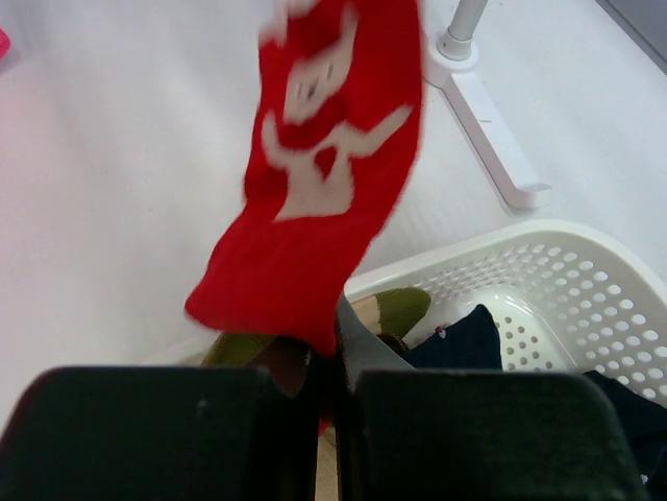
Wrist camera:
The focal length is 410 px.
Prompt: Given the spot at pixel (571, 360) and the spot at pixel (222, 51), return the one farther from the camera. Answer in a sentence.
Response: It's the spot at pixel (222, 51).

Prompt: What depth does the camera see the spot at pixel (205, 190) at, in inches? Roughly is fine. Tell me briefly.
Response: About 13 inches.

Prompt: Find the depth of the spot at pixel (360, 47). In inches, please. Roughly is fine. Tell me briefly.
Response: 4 inches, roughly.

Prompt: Which of the spot at pixel (581, 39) and the spot at pixel (51, 126) is at the front, depth-wise? Answer in a sentence.
Response: I'd say the spot at pixel (51, 126).

Prompt: Tell me how far it is between the spot at pixel (581, 39) and the spot at pixel (205, 190). In inches, please. Roughly is fine. Tell me briefly.
Response: About 19 inches, straight-line.

Prompt: If I'm looking through this camera, how far away is the spot at pixel (388, 170), in inches? Roughly is fine. Tell me briefly.
Response: About 4 inches from the camera.

